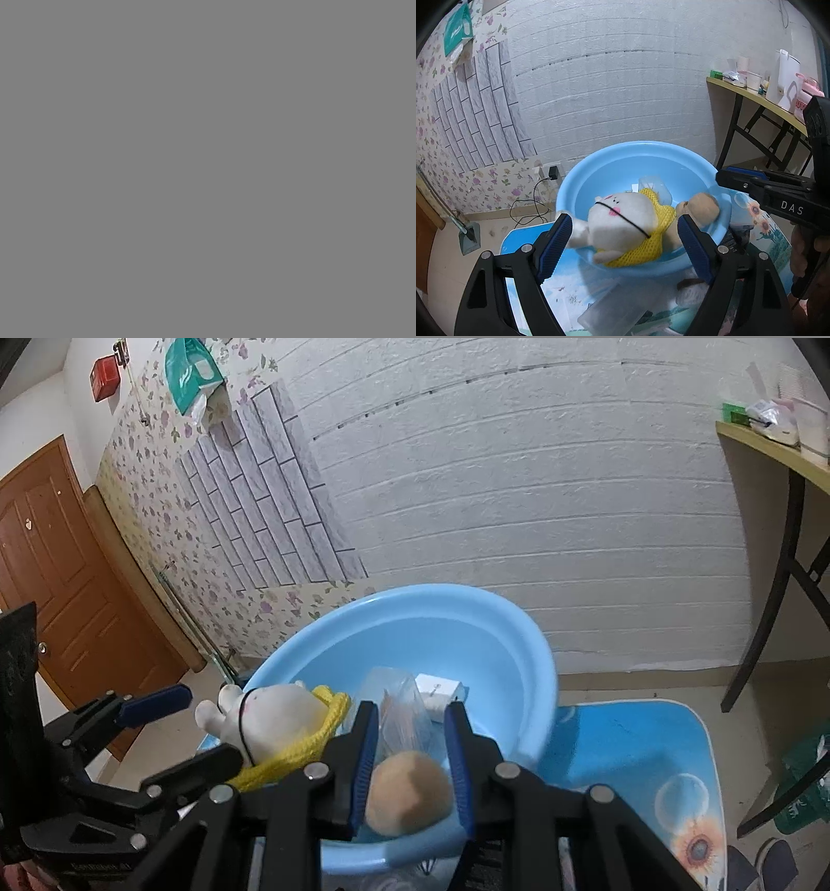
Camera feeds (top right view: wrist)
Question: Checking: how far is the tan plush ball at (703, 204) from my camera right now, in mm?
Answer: About 179 mm.

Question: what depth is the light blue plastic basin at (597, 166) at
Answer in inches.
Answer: About 11.6 in.

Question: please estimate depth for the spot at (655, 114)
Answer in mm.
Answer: About 710 mm.

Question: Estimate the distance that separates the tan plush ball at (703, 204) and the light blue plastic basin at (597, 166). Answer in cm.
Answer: About 19.7 cm.

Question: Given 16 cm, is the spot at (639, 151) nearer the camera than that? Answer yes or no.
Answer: No.

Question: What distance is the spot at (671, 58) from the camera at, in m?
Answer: About 0.539 m.

